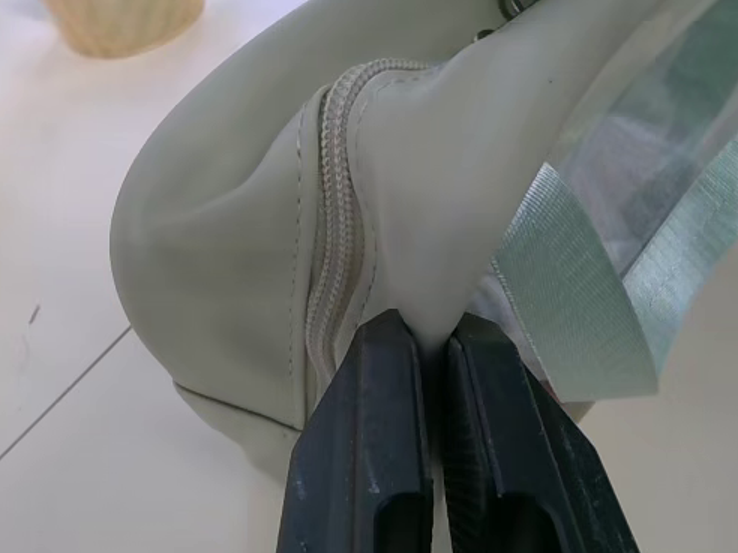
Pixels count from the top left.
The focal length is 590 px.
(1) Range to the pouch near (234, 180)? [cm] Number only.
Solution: 11.1
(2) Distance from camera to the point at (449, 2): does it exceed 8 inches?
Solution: No
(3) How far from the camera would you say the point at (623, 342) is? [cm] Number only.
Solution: 12.1
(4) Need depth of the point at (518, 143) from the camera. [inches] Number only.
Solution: 3.3
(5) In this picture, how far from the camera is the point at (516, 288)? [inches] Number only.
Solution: 4.2
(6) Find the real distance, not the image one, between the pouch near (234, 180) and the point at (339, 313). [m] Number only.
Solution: 0.032
